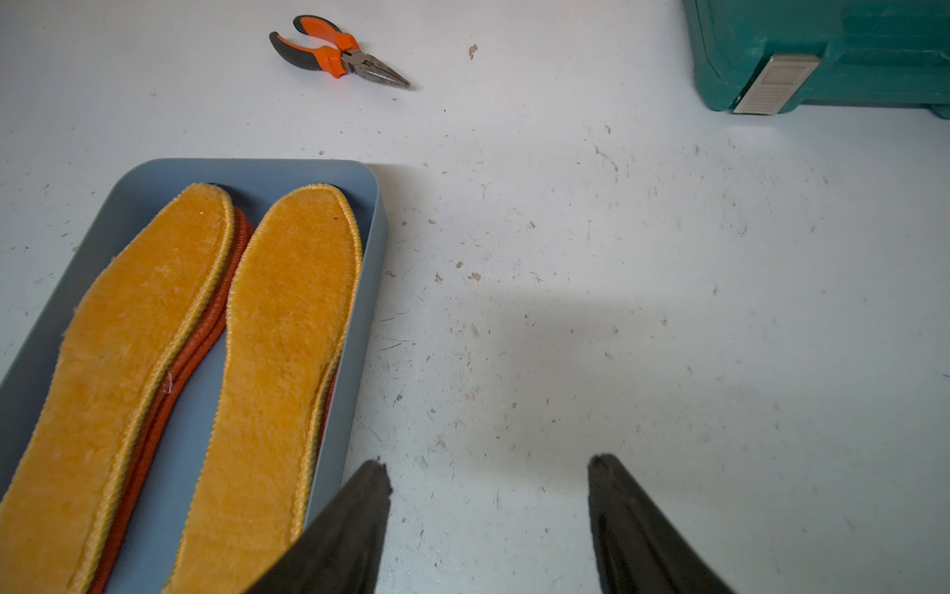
Give the straight-line distance between the orange-yellow insole at pixel (x=298, y=269) and the tool tip. Give it in cm.
17.2 cm.

Does reaching the green tool case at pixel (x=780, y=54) mean moving the hand left or right?
Right.

How far does the green tool case lie from the point of view of this shot, in cm?
22.7 cm.

What up/down adjustment of the end effector, in its own frame, centers it on the green tool case, in cm?
Up by 12.2 cm.

